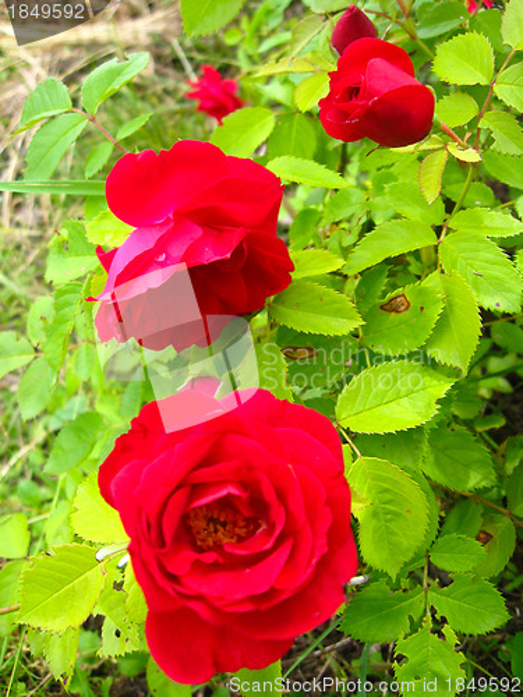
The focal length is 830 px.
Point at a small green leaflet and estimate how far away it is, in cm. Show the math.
Location: (388, 513)
Endpoints: (375, 457), (399, 569)
Apparent span = sqrt((399 - 375)^2 + (569 - 457)^2) = 115 px
Actual span ≈ 3.7 cm
Depth = focal length * actual span / apparent span = 830 * 3.7 / 115 = 26.7 cm
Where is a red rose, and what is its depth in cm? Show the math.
Location: (233, 530)
Endpoints: (230, 396), (236, 669)
Apparent span = sqrt((236 - 230)^2 + (669 - 396)^2) = 273 px
Actual span ≈ 7.1 cm
Depth = focal length * actual span / apparent span = 830 * 7.1 / 273 = 21.6 cm
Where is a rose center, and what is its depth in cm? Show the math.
Location: (219, 524)
Endpoints: (187, 523), (258, 526)
Apparent span = sqrt((258 - 187)^2 + (526 - 523)^2) = 71 px
Actual span ≈ 1.9 cm
Depth = focal length * actual span / apparent span = 830 * 1.9 / 71 = 22.2 cm
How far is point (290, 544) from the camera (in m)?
0.210
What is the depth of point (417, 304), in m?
0.285
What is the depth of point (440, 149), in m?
0.282
